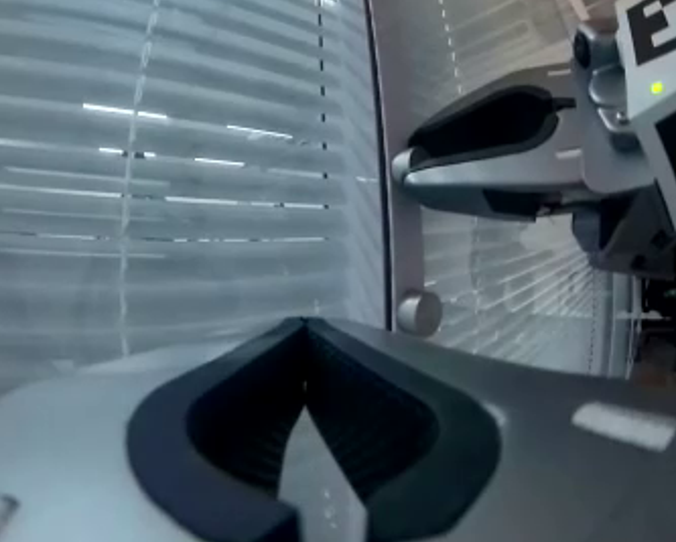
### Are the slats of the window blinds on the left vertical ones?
No, the slats of those blinds run horizontally.

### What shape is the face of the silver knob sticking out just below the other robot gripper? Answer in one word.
Round

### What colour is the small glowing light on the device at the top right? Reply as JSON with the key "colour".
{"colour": "yellow-green"}

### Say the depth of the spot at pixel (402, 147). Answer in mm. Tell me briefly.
Close to 197 millimetres.

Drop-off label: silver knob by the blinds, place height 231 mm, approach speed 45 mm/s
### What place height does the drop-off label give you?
231 mm

